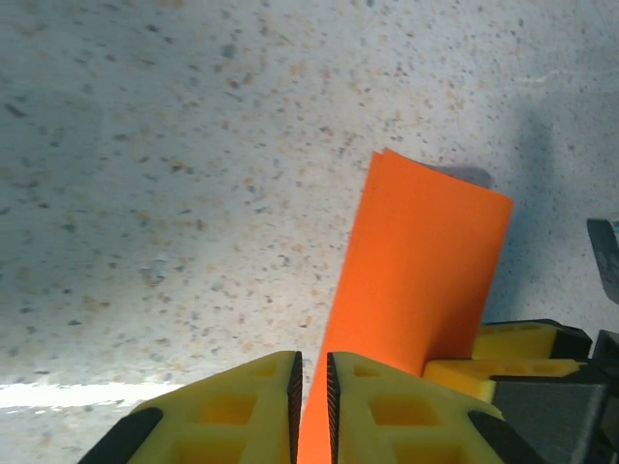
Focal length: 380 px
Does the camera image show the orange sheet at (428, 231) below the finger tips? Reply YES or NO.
NO.
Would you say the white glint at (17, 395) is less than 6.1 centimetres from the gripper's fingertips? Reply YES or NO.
NO
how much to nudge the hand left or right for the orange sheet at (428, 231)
For the orange sheet at (428, 231): 5.3 centimetres right.
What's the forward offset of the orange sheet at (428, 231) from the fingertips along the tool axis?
Still 9.1 centimetres.
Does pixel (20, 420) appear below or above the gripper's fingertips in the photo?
In the photo, pixel (20, 420) is below the gripper's fingertips.
